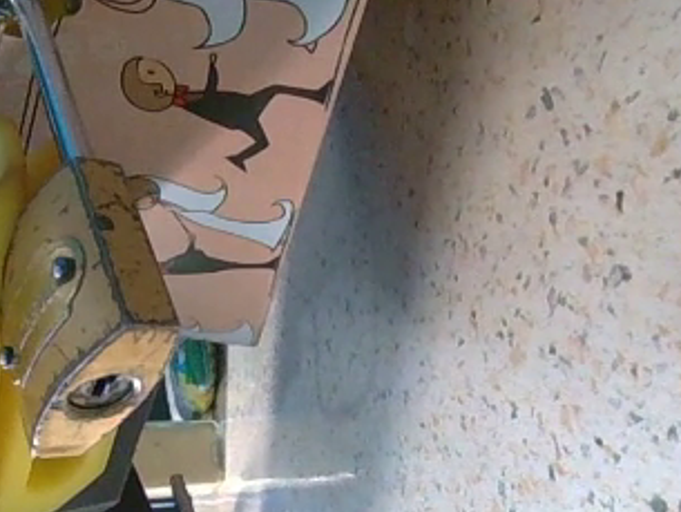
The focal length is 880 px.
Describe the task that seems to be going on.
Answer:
The gripper seems to be handling a brass padlock.
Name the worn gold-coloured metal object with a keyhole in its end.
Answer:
A brass padlock
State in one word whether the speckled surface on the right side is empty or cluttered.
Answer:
Empty
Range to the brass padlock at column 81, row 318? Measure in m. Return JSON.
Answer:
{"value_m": 0.100}
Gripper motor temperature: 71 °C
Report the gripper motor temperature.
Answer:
71 °C
